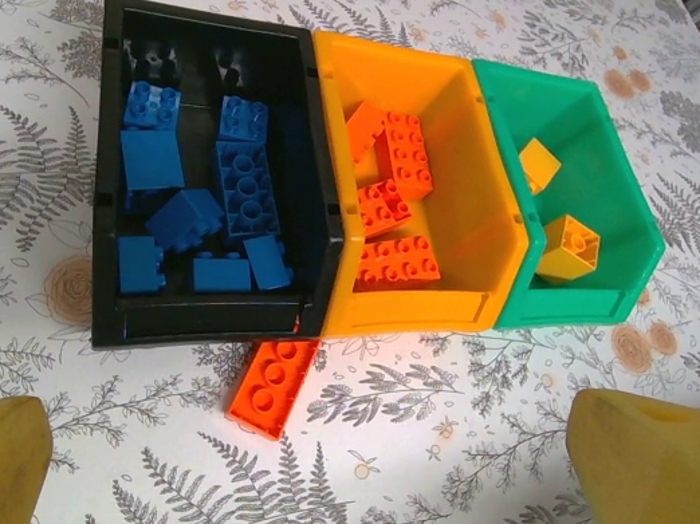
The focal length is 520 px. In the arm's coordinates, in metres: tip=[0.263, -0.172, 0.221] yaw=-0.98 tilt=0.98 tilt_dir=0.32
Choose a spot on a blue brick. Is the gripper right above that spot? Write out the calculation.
Blue brick: pixel (191, 217)
Where the gripper would land: (159, 468)
Offset right in the image ≈ -0.002 m
Offset up in the image ≈ 0.122 m
Image right, in the arm's axes = (cos(yaw), sin(yaw)) = (cos(-0.98), sin(-0.98)) = (0.557, -0.830)
Image up, in the arm's axes = (-sin(yaw), cos(yaw)) = (0.830, 0.557)
Move = offset right × image right + offset up × image up = -0.002 × (0.557, -0.830) + 0.122 × (0.830, 0.557) = (0.100, 0.070) m
Target = tip + move = (0.263, -0.172) + (0.100, 0.070) = (0.363, -0.102) m
Distance to move = √(0.100² + 0.070²) = 0.122 m
Lined up (within 0.02 m)? 0.122 ≥ 0.02, so no
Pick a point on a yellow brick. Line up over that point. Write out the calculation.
Yellow brick: pixel (539, 164)
Where the gripper would land: (159, 468)
Offset right in the image ≈ 0.265 m
Offset up in the image ≈ 0.219 m
Image right, in the arm's axes = (cos(yaw), sin(yaw)) = (cos(-0.98), sin(-0.98)) = (0.557, -0.830)
Image up, in the arm's axes = (-sin(yaw), cos(yaw)) = (0.830, 0.557)
Move = offset right × image right + offset up × image up = 0.265 × (0.557, -0.830) + 0.219 × (0.830, 0.557) = (0.329, -0.098) m
Target = tip + move = (0.263, -0.172) + (0.329, -0.098) = (0.592, -0.270) m
Distance to move = √(0.329² + (-0.098)²) = 0.343 m
Lined up already (within 0.02 m)? 0.343 ≥ 0.02, so no
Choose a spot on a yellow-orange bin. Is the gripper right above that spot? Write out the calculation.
Yellow-orange bin: pixel (471, 221)
Where the gripper would land: (159, 468)
Offset right in the image ≈ 0.180 m
Offset up in the image ≈ 0.149 m
Image right, in the arm's axes = (cos(yaw), sin(yaw)) = (cos(-0.98), sin(-0.98)) = (0.557, -0.830)
Image up, in the arm's axes = (-sin(yaw), cos(yaw)) = (0.830, 0.557)
Move = offset right × image right + offset up × image up = 0.180 × (0.557, -0.830) + 0.149 × (0.830, 0.557) = (0.224, -0.066) m
Target = tip + move = (0.263, -0.172) + (0.224, -0.066) = (0.487, -0.238) m
Distance to move = √(0.224² + (-0.066)²) = 0.234 m
Lined up (within 0.02 m)? 0.234 ≥ 0.02, so no
